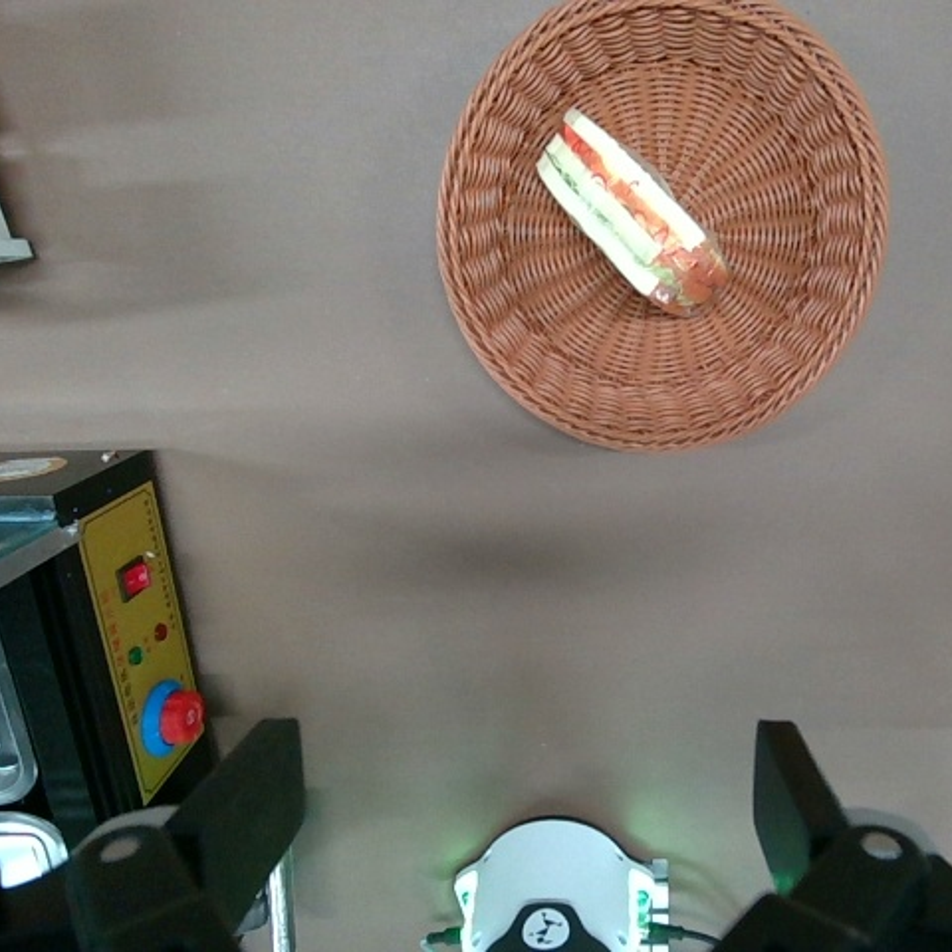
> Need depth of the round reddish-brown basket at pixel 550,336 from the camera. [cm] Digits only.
56.5
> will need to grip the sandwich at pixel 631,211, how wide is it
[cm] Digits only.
5.1
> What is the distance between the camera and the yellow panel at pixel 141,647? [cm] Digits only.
58.4
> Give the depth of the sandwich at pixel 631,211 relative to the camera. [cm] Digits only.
45.3
